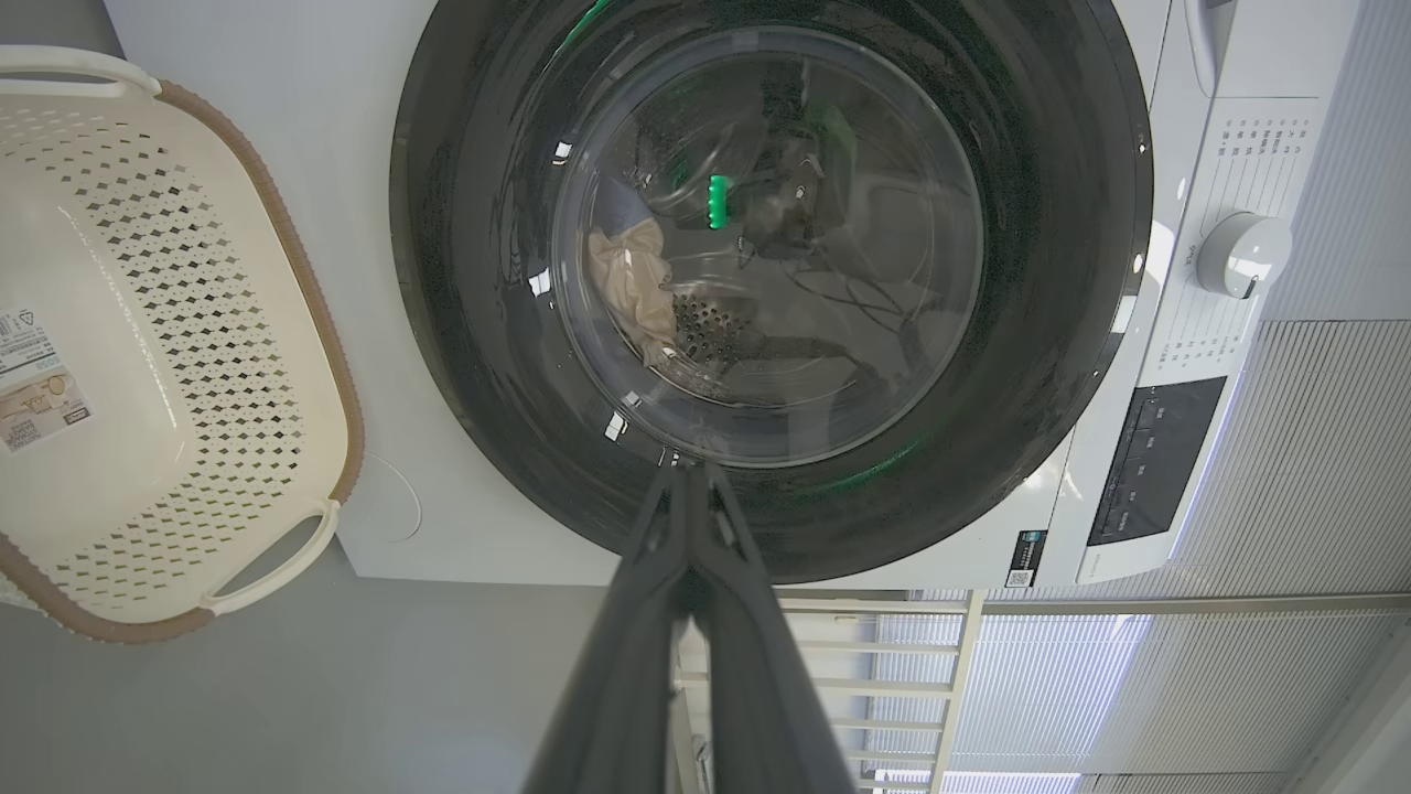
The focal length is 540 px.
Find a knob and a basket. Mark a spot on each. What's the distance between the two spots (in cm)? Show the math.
Knob: pixel (1247, 246), depth: about 31.6 cm
Basket: pixel (183, 426), depth: about 41.3 cm
Offset across the image: about 75.7 cm
Depth offset = 41.3 - 31.6 = 9.7 cm
Straight-line distance = sqrt(offset across the image^2 + depth offset^2) = sqrt(75.7^2 + 9.7^2) = 76.3 cm
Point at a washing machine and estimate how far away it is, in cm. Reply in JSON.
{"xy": [629, 235], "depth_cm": 44.8}
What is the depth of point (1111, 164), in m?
0.287
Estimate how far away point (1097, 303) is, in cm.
31.2
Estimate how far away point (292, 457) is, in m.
0.417
